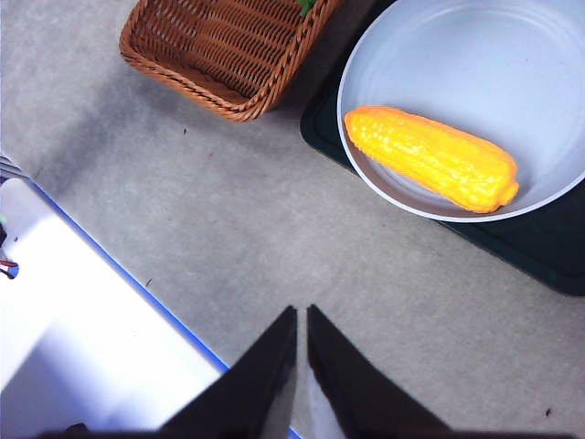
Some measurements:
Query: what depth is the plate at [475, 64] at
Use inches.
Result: 13.0 inches
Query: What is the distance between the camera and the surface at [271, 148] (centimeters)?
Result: 39.1 centimeters
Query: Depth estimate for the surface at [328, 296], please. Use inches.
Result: 13.4 inches
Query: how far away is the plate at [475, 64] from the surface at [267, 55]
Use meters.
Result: 0.189 meters
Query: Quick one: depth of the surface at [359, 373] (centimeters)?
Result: 8.1 centimeters
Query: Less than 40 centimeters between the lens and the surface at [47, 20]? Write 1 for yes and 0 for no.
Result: 0
